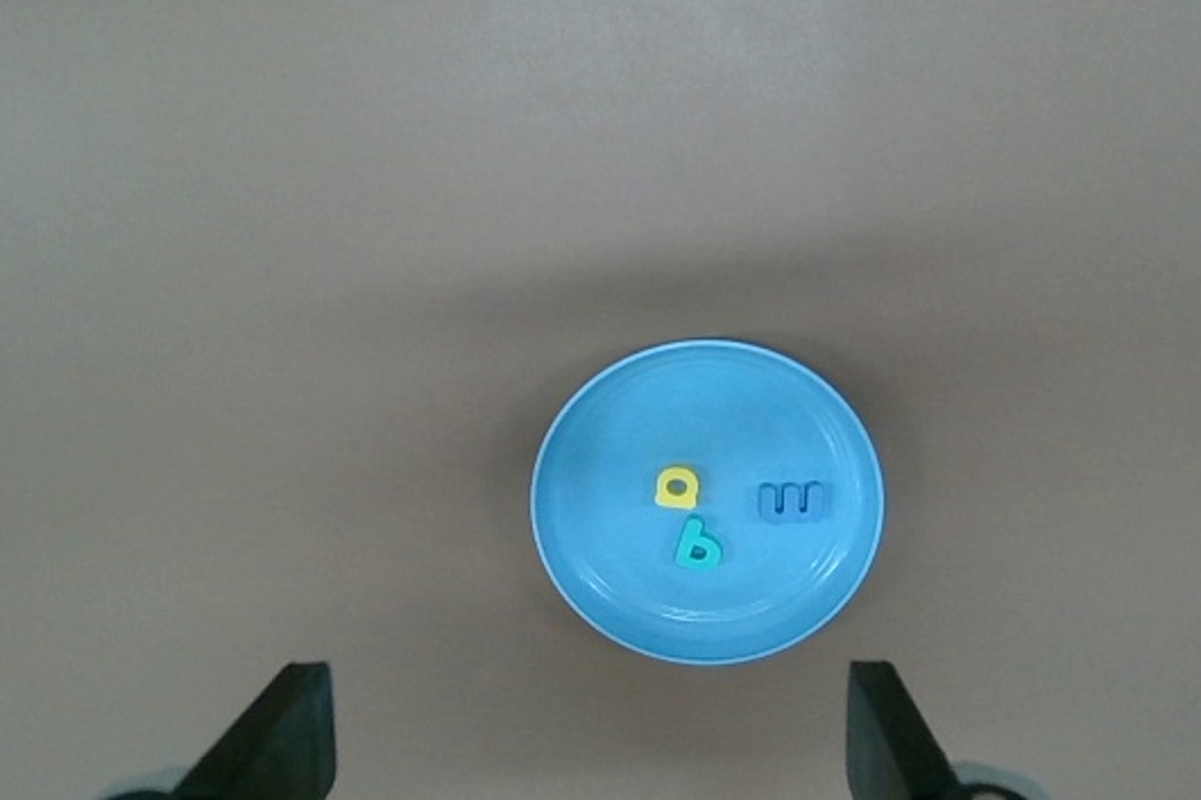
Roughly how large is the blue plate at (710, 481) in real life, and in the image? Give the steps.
Physical size ≈ 19.5 cm
Edges: (533, 501), (882, 501)
Size in the image = 882 - 533 = 349 px
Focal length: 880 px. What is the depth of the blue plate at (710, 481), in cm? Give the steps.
Depth = focal length * physical size / size in the image = 880 * 19.5 / 349 = 49.2 cm
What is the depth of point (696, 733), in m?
0.556
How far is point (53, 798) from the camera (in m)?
0.583
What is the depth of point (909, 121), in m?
0.461
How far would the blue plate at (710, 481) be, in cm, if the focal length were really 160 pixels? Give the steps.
Depth = focal length * physical size / size in the image = 160 * 19.5 / 349 = 8.9 cm
